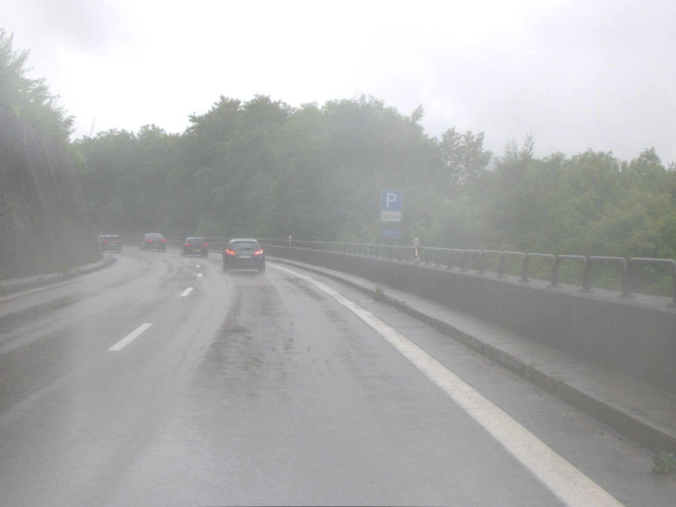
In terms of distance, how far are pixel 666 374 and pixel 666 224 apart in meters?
64.0

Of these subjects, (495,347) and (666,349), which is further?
(495,347)

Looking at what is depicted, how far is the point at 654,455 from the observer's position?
33.2 feet

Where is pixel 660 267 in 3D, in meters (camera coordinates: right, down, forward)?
(16.35, 0.68, 73.67)

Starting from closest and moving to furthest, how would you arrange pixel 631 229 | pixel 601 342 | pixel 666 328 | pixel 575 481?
1. pixel 575 481
2. pixel 666 328
3. pixel 601 342
4. pixel 631 229

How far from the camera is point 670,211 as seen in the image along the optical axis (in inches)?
3039

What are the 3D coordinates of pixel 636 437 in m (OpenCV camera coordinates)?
(2.21, 1.36, 10.79)

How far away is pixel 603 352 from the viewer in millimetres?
15355

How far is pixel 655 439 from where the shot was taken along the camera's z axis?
10228 millimetres

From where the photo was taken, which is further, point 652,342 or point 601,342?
point 601,342

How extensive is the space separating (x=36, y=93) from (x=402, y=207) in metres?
20.0

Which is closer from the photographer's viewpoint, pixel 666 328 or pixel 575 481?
pixel 575 481

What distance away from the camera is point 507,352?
685 inches

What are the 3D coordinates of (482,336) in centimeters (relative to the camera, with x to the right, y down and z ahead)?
(197, 113, 1972)

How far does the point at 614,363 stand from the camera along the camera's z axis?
1491 cm

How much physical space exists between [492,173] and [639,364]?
209ft

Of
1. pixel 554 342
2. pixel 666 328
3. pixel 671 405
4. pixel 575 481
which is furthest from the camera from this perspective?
pixel 554 342

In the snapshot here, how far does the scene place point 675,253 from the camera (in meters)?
74.3

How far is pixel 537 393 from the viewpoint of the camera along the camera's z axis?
14031 millimetres

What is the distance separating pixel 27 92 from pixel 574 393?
44.8 metres

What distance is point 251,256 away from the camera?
60.1 meters

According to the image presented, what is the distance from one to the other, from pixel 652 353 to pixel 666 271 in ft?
205

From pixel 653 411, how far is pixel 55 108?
57533 mm
